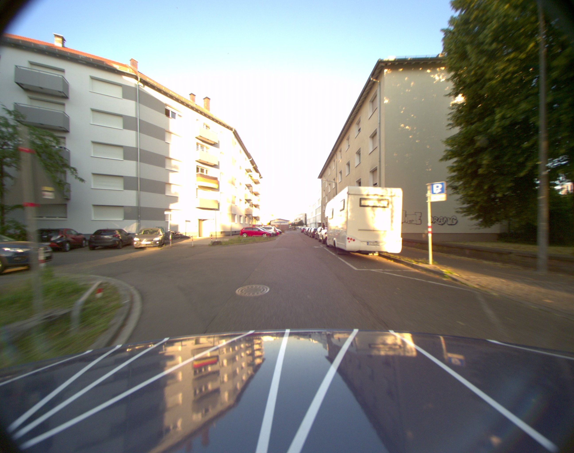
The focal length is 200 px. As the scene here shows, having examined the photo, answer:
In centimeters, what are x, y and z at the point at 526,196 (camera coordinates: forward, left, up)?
(811, -957, 131)

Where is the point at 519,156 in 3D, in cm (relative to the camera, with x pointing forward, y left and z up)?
(707, -813, 253)

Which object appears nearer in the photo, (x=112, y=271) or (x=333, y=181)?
(x=112, y=271)

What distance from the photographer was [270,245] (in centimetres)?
1666

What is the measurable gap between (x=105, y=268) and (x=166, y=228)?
14.6m

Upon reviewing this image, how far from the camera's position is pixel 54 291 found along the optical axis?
14.4ft

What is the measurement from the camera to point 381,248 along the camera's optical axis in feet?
27.4

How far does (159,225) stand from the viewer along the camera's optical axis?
2084 cm

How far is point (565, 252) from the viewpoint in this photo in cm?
913

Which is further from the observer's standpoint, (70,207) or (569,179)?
(70,207)

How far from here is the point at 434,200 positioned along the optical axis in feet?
23.5

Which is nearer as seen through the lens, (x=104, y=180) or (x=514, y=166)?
(x=514, y=166)

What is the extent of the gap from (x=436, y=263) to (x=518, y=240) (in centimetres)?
1136

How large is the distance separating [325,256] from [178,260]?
7.50 m

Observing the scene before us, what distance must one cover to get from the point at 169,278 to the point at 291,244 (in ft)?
37.6

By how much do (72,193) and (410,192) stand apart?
27.3m

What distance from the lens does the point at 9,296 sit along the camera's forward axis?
402 cm

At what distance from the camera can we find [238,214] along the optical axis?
3253 centimetres

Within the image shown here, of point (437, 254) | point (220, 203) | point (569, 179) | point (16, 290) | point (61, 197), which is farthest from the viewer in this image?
point (220, 203)

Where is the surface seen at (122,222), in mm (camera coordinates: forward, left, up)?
(18597, 15256, 565)

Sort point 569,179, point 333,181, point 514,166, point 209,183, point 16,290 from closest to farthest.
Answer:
point 16,290 → point 569,179 → point 514,166 → point 209,183 → point 333,181

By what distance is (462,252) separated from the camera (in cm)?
866

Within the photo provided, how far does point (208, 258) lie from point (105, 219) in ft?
49.2
